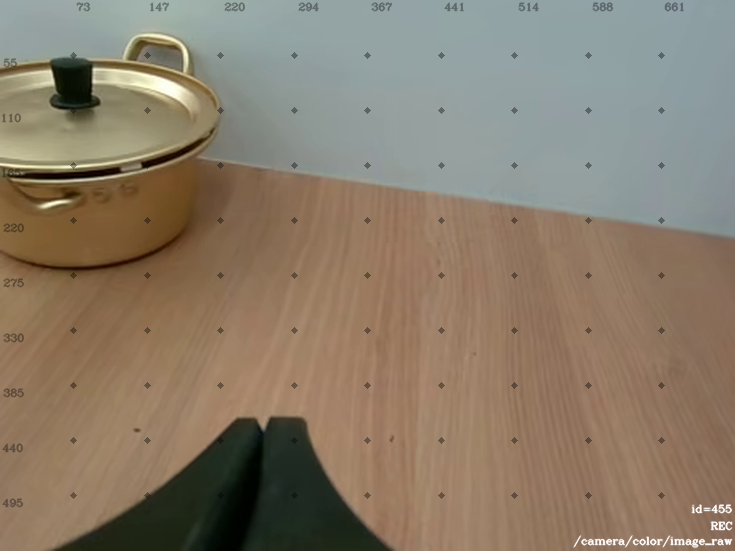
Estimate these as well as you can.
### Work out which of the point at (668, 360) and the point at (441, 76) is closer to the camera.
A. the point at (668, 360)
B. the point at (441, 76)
A

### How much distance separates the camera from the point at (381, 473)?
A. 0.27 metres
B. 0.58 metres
A

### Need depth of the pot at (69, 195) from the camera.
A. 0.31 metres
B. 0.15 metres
A

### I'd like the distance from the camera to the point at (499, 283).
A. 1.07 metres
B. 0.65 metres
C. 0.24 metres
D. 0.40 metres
D

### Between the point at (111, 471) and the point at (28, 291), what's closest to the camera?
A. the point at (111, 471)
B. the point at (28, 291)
A

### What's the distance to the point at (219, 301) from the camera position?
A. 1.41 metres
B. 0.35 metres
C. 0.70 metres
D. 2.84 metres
B

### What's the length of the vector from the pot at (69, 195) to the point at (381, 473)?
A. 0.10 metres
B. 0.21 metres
B

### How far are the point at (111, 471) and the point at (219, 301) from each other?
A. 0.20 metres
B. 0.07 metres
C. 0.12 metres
C

